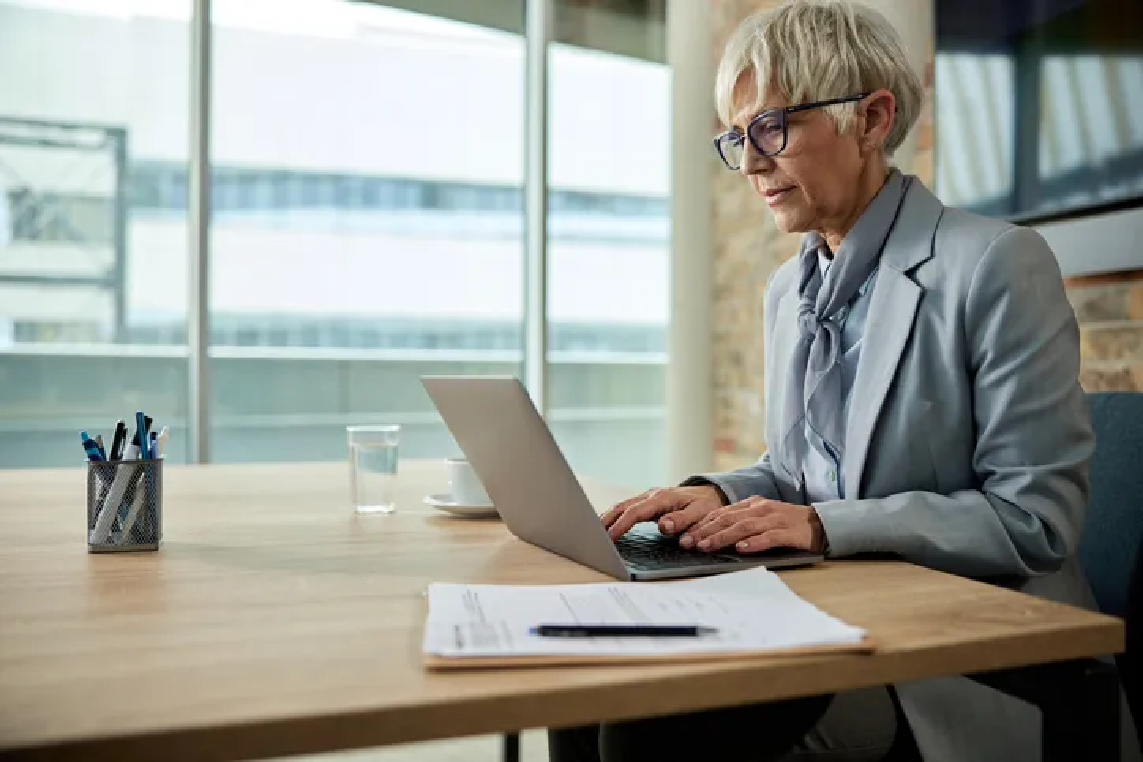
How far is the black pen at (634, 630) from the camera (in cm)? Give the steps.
Edges: (532, 630), (715, 632)
Physical size across the view ~ 13.0 cm
Size in pixels = sqrt((715 - 532)**2 + (632 - 630)**2) = 183 px
Focal length ~ 1100 px
Distance = focal length * physical size / size in pixels = 1100 * 13.0 / 183 = 78.1 cm
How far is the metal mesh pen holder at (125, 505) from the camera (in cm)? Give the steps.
Edges: (124, 460), (124, 552)
Physical size across the view ~ 9.9 cm
Size in pixels = 552 - 460 = 92 px
Distance = focal length * physical size / size in pixels = 1100 * 9.9 / 92 = 118.4 cm
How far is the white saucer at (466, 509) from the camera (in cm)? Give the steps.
Edges: (424, 497), (498, 516)
Physical size across the view ~ 10.3 cm
Size in pixels = sqrt((498 - 424)**2 + (516 - 497)**2) = 76 px
Distance = focal length * physical size / size in pixels = 1100 * 10.3 / 76 = 149.1 cm
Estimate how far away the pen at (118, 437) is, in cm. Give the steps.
Edges: (122, 419), (113, 460)
Physical size across the view ~ 4.6 cm
Size in pixels = sqrt((122 - 113)**2 + (460 - 419)**2) = 42 px
Distance = focal length * physical size / size in pixels = 1100 * 4.6 / 42 = 120.5 cm
